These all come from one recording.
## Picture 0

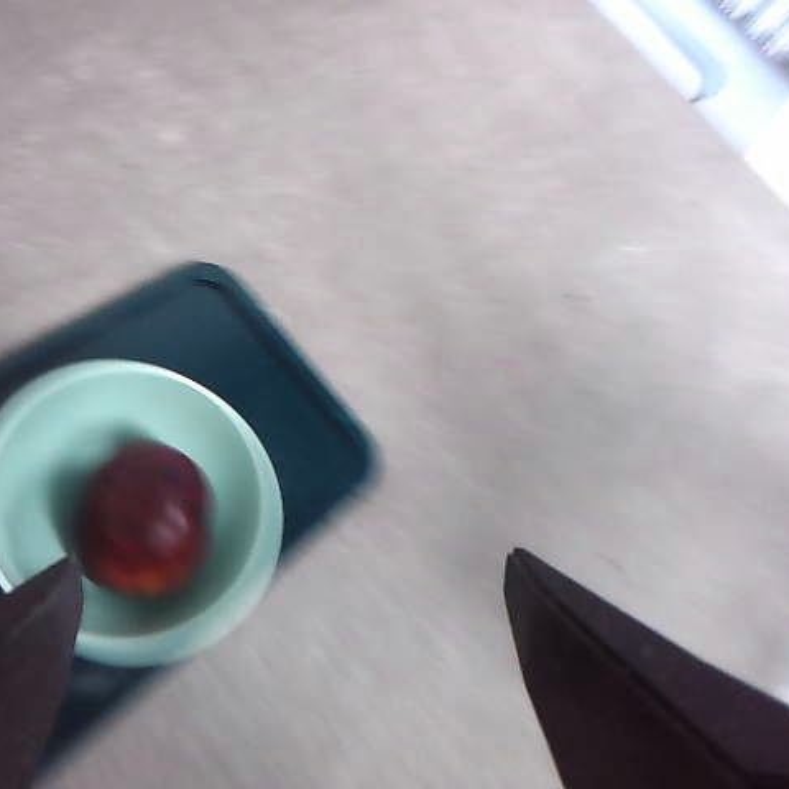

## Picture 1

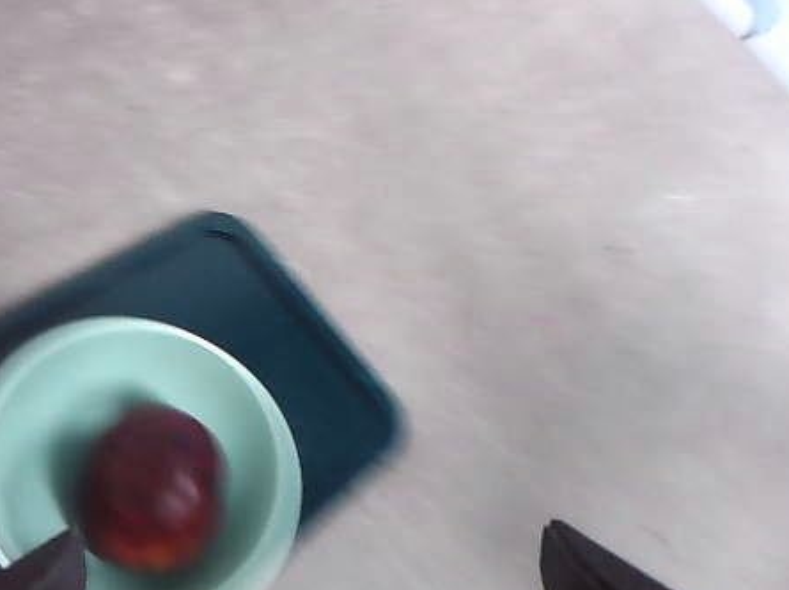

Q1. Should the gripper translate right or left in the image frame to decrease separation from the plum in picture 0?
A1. left

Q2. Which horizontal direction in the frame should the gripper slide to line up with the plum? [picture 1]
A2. left

